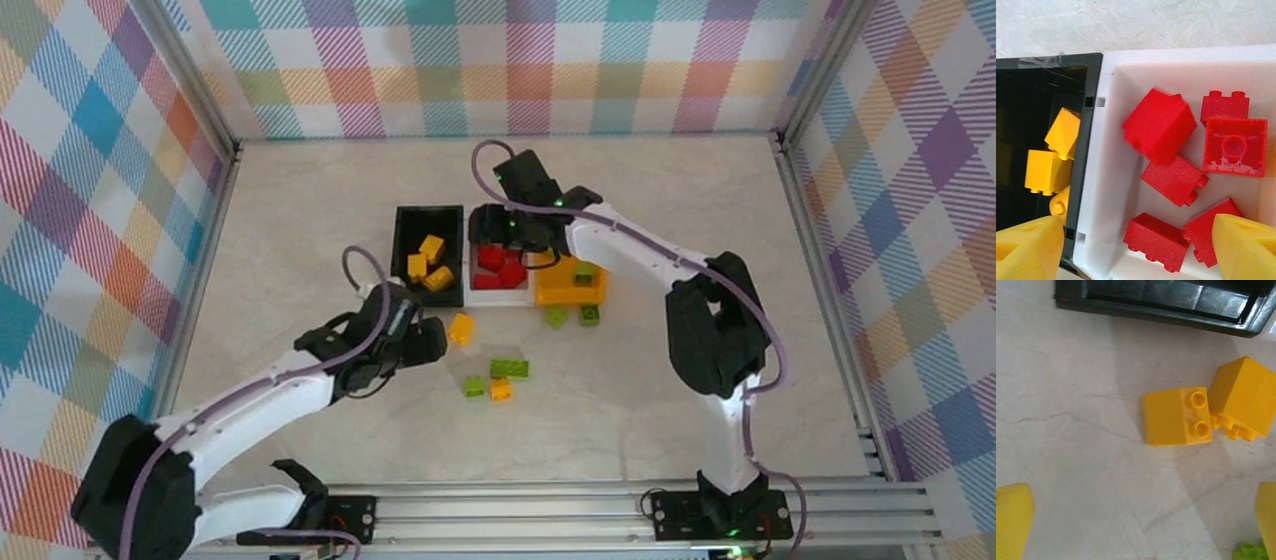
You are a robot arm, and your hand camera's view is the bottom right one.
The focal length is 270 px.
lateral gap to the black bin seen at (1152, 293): Right 0.2 in.
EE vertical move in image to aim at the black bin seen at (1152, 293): Up.
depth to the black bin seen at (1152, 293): 5.6 in.
